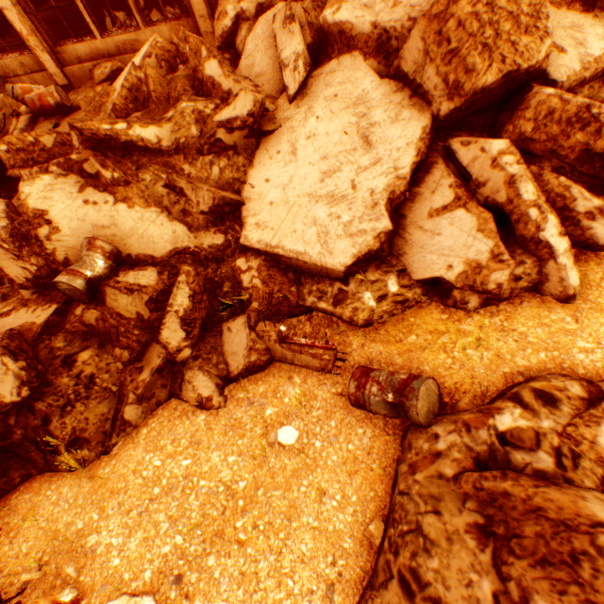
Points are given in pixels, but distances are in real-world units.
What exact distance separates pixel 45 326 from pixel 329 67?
6330 mm

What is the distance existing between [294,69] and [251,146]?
1.54m

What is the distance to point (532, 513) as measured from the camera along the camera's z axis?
2.23m

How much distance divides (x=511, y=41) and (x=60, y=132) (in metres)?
7.66

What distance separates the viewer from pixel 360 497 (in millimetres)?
3395

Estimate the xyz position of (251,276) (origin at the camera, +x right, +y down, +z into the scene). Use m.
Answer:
(-0.80, -0.40, 4.78)

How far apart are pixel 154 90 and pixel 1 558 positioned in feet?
24.9

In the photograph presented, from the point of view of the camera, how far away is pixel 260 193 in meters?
5.02

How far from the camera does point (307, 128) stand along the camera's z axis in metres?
5.14

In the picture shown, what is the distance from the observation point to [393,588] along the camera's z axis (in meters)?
2.59

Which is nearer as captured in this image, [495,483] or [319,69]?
[495,483]

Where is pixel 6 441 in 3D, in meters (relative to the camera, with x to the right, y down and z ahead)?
(-3.56, 1.67, 3.63)

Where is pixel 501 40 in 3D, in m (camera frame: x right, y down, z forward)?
(2.54, -3.33, 3.84)

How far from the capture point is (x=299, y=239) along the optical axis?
14.6 ft

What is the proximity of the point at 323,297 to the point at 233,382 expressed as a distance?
1817 millimetres

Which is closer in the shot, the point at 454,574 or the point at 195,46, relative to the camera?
the point at 454,574

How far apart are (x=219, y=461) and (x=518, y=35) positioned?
258 inches

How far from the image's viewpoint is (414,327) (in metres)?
4.21

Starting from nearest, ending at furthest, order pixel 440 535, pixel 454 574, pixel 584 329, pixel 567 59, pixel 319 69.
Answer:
pixel 454 574 → pixel 440 535 → pixel 584 329 → pixel 567 59 → pixel 319 69

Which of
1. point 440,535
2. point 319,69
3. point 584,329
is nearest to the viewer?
point 440,535

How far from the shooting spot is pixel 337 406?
13.2ft

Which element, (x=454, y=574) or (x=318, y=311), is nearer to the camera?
(x=454, y=574)

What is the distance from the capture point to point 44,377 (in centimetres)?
371
